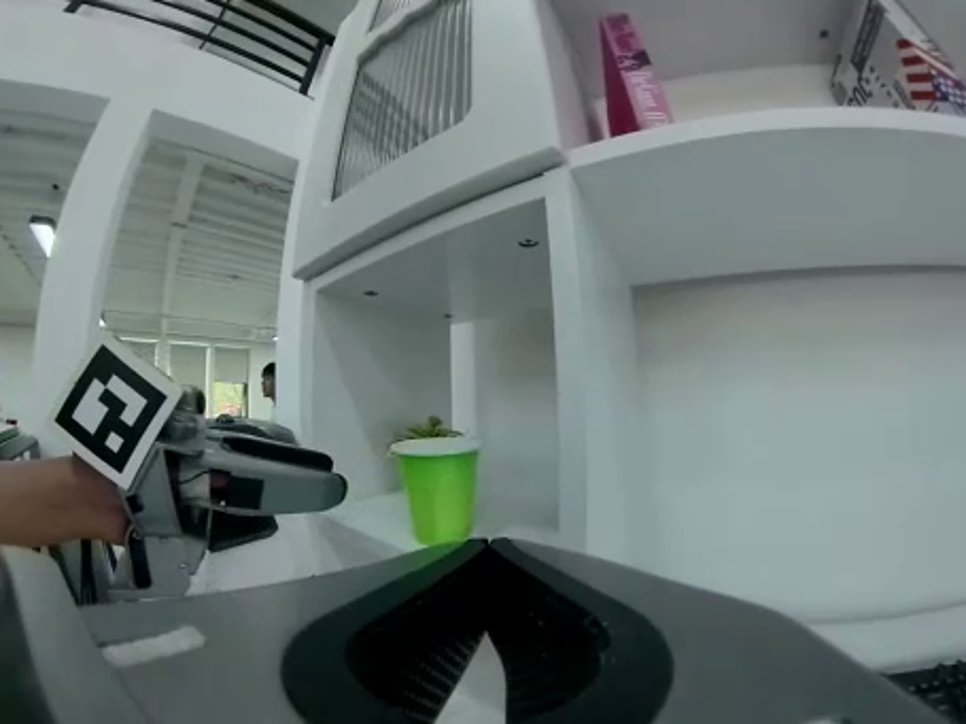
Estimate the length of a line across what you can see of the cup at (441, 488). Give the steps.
True span ≈ 5.5 cm
Endpoints: (404, 493), (476, 485)
Span in pixels = √((476 − 404)² + (493 − 485)²) = 72 px
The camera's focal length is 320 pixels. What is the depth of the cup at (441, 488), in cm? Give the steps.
Depth = focal length × true span / span in pixels = 320 × 5.5 / 72 = 24.4 cm
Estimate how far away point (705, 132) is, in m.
0.125
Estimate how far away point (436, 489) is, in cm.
22.5
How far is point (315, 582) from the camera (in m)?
0.070
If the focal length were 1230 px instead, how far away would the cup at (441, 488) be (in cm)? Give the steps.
Depth = focal length × true span / span in pixels = 1230 × 5.5 / 72 = 94.0 cm
